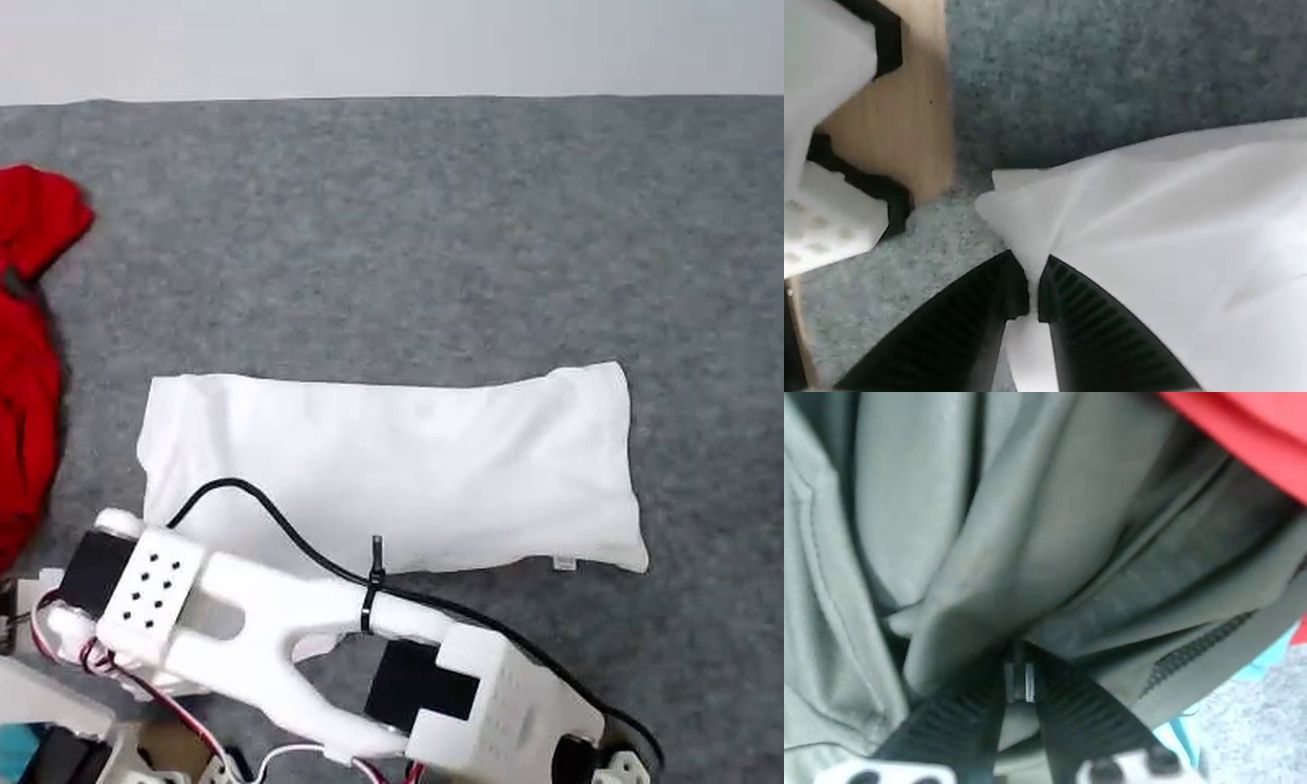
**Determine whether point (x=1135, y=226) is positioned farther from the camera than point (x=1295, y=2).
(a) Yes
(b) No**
a

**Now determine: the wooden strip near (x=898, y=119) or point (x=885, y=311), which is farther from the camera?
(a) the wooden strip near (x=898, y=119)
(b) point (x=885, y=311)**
b

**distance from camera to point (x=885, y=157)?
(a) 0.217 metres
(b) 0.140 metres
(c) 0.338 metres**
b

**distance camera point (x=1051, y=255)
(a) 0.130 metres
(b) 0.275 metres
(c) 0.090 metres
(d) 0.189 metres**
a

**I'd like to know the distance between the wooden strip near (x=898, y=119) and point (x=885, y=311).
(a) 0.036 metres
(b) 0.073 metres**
b

